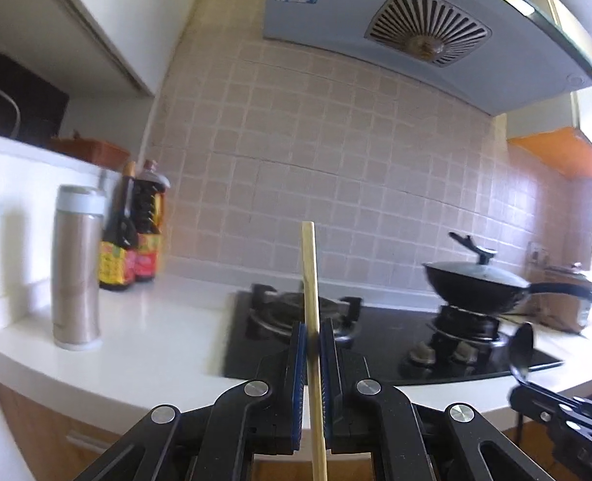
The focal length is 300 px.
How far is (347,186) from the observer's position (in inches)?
33.62

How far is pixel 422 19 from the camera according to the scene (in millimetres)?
562

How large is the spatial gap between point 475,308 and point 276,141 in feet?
2.217

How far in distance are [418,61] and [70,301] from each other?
106.8 cm

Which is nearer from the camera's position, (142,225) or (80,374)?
(80,374)

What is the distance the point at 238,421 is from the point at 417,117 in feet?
3.309

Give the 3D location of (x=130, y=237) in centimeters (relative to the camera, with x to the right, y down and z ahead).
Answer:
(-34.8, -1.0, 55.9)

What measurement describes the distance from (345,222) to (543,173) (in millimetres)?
981

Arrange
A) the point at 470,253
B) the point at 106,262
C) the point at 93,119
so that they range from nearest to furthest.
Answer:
the point at 106,262 < the point at 93,119 < the point at 470,253

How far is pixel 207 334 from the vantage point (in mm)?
444

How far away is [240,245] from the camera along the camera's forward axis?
2.710ft

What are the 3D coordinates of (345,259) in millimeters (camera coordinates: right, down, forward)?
(146, 55, 870)

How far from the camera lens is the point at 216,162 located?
79.8 cm

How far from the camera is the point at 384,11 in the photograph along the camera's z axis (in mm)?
598

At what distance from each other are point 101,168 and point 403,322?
2.581 feet

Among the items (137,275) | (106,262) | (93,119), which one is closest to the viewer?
(106,262)

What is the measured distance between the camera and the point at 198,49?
75.6cm

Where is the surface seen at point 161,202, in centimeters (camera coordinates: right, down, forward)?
(-33.8, -9.8, 69.5)

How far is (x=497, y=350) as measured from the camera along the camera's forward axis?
1.689 ft

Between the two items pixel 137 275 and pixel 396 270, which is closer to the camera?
pixel 137 275

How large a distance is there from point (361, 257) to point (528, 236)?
2.548 feet

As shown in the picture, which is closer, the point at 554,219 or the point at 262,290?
the point at 262,290

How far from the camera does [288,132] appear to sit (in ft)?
2.684
